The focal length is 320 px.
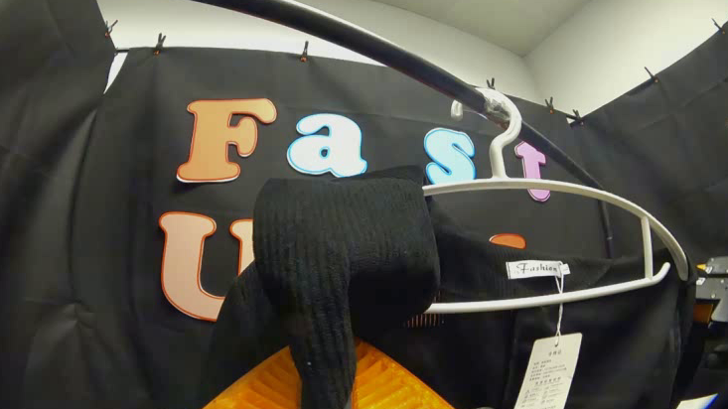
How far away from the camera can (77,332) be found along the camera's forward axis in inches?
19.83

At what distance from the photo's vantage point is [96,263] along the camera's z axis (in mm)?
594

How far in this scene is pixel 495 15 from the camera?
1875 millimetres

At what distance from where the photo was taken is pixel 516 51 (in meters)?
2.252

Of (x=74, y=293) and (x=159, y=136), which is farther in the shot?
(x=159, y=136)

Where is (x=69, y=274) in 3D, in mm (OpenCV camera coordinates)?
(-746, 226, 533)

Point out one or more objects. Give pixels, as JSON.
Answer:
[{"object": "white hanger", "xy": [566, 245]}, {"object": "black knit garment", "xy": [343, 245]}]

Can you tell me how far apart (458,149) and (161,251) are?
0.950 metres

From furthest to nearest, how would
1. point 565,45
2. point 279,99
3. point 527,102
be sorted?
point 565,45 > point 527,102 > point 279,99

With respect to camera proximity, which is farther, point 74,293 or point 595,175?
point 595,175

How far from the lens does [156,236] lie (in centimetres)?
67.4

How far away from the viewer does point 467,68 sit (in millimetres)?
1873

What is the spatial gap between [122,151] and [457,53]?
205.7cm

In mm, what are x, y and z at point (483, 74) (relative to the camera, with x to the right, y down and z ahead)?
(856, -996, 1929)

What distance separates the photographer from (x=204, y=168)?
2.470 ft

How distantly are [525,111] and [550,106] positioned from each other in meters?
0.138

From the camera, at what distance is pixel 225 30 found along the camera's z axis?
1160 millimetres

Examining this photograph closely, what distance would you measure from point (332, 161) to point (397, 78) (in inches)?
19.15
